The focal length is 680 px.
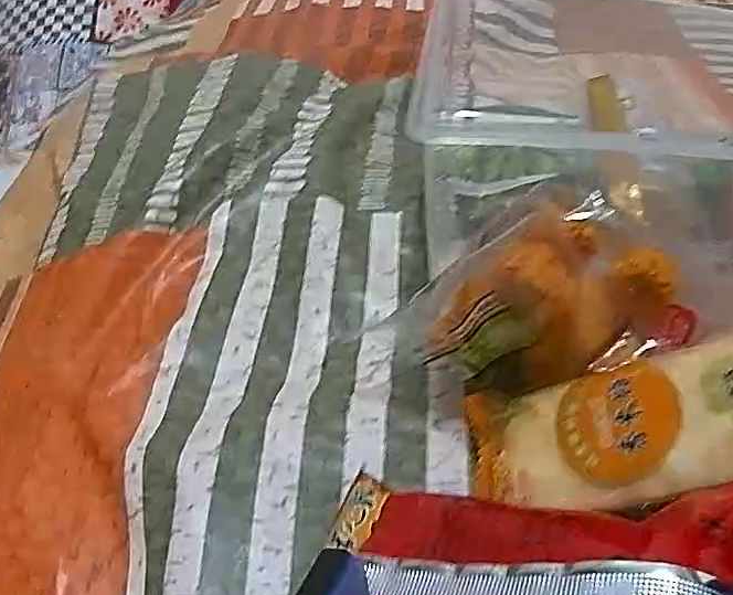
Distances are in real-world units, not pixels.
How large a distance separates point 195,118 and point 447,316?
200 mm

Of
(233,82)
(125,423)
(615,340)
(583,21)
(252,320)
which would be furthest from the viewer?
(233,82)

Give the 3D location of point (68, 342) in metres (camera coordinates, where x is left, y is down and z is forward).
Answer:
(0.124, 0.014, 0.259)

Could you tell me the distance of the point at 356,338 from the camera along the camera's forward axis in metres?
0.23

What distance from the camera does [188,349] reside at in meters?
0.23

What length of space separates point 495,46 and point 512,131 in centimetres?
14.9

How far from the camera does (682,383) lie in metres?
0.14

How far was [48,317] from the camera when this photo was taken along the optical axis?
0.27m

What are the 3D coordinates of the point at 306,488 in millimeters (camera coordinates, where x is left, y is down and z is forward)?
(18, 51, 182)

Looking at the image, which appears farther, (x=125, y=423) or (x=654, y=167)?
(x=125, y=423)

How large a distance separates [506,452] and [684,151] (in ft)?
0.32

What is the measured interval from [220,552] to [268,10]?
43.9cm

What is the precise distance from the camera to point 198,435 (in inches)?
7.77

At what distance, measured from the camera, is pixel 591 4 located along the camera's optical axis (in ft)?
0.94

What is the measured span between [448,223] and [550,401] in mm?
67

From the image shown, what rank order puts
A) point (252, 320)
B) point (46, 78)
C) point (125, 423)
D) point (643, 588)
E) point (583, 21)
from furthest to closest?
point (46, 78) → point (583, 21) → point (252, 320) → point (125, 423) → point (643, 588)

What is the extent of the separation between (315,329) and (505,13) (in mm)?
175

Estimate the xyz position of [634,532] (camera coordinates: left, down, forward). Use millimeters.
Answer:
(-47, 42, 109)

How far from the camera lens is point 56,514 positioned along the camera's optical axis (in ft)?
0.61

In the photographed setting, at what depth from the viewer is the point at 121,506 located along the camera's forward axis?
185 millimetres

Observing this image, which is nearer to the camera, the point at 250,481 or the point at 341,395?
the point at 250,481

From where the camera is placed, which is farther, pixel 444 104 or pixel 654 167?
pixel 444 104

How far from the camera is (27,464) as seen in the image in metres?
0.20
